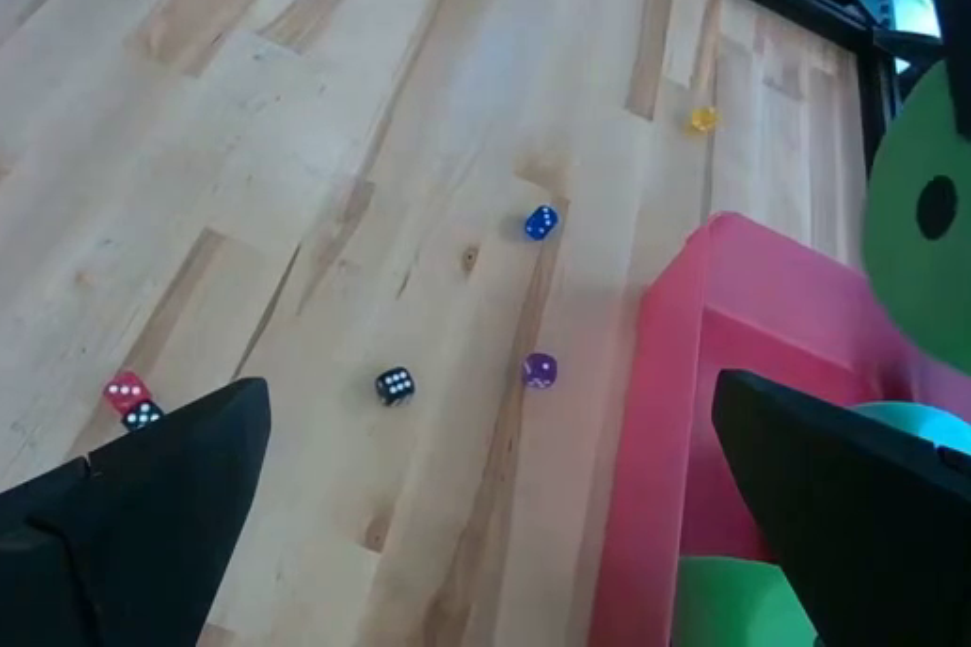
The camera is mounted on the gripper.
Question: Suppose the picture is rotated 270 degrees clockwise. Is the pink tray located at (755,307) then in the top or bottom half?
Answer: top

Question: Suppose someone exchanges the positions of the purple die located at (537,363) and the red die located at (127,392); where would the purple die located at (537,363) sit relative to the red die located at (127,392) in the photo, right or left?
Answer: left

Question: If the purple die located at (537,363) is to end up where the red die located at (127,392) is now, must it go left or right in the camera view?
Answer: left

